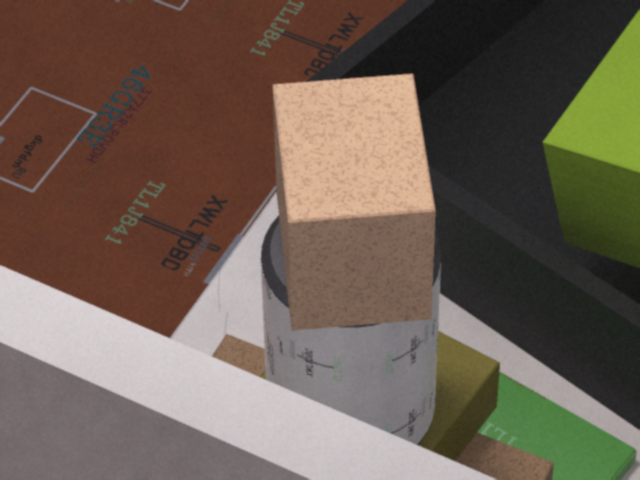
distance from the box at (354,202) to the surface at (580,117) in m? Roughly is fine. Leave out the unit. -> 0.3
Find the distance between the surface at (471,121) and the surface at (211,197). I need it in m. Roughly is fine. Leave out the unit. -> 0.9
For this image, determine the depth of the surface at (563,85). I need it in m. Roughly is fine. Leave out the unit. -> 1.4
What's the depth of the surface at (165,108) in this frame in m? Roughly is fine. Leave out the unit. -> 2.3
